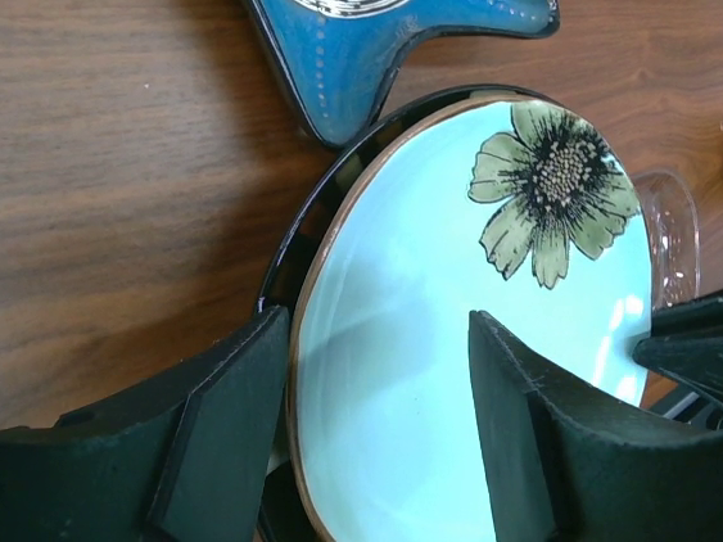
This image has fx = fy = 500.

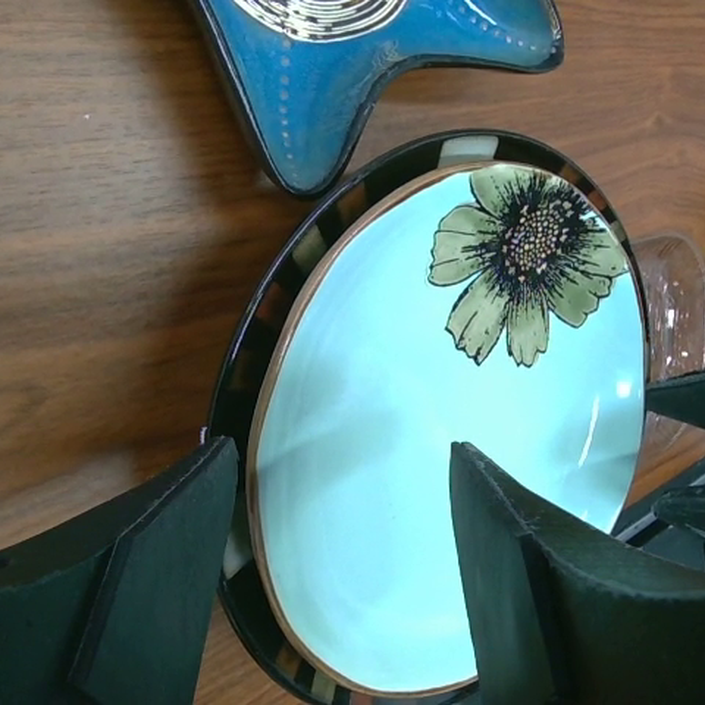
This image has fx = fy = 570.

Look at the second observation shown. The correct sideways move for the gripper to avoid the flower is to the left.
